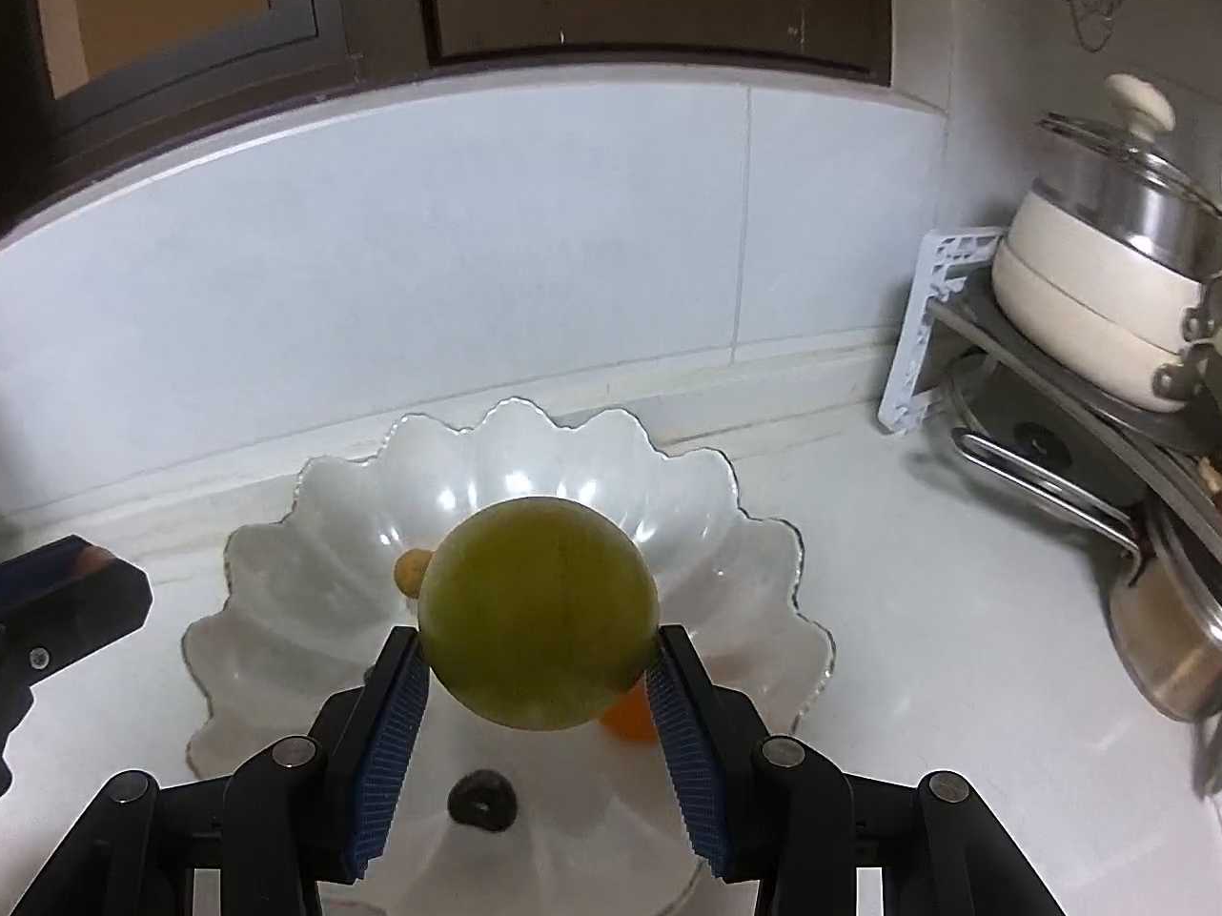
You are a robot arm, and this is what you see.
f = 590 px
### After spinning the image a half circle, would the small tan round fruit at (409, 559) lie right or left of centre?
right

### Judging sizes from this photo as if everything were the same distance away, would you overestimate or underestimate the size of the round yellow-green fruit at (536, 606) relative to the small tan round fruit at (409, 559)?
overestimate

